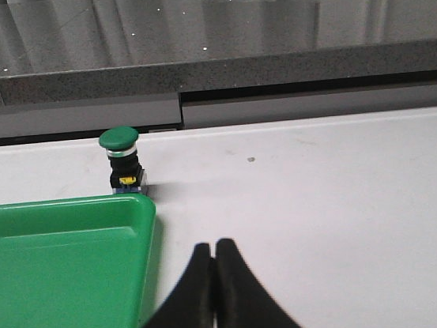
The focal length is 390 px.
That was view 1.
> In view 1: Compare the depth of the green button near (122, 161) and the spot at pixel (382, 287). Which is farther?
The green button near (122, 161)
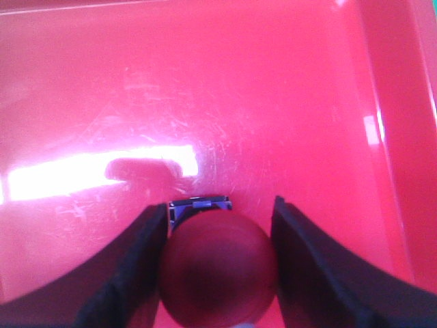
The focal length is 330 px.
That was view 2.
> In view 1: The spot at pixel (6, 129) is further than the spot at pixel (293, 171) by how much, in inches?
3.9 inches
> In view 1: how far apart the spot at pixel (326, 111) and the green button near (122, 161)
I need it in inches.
12.2 inches
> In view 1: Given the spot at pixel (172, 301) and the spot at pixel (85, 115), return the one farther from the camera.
The spot at pixel (85, 115)
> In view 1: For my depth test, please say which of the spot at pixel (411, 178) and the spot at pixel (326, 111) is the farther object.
The spot at pixel (326, 111)
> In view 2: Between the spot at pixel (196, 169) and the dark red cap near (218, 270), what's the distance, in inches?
3.5 inches
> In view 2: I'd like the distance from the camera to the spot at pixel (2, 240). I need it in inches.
6.3 inches
